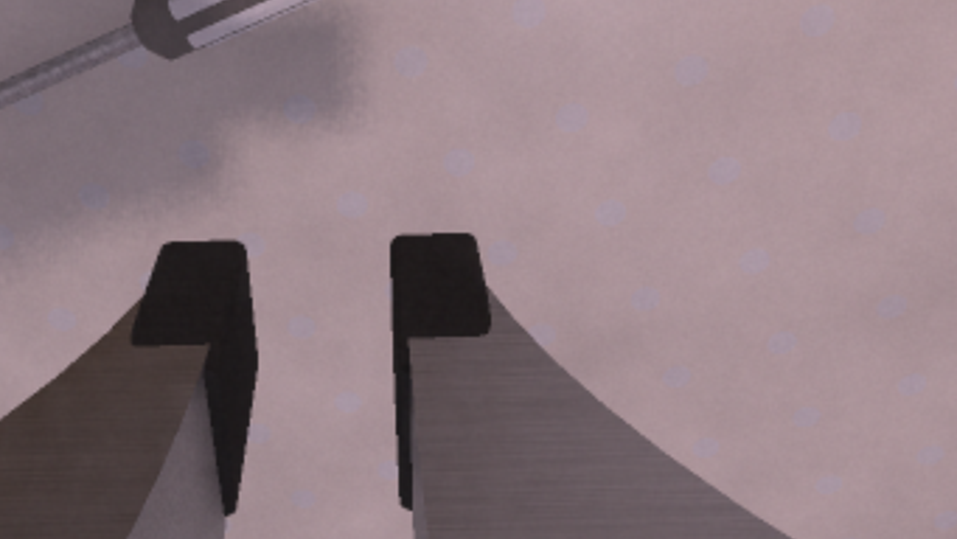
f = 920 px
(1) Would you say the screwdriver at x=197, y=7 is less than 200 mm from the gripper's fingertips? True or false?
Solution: True.
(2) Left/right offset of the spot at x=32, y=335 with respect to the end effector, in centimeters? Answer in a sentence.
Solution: Taken left-right from the claw, the spot at x=32, y=335 is located 8.1 cm left.
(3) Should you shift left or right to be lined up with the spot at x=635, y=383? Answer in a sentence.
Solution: Horizontally, the spot at x=635, y=383 is offset from the gripper to the right.
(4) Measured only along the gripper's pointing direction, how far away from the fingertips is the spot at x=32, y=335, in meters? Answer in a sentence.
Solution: The spot at x=32, y=335 lies ahead of the gripper tips, along the gripper axis, by 0.107 m.
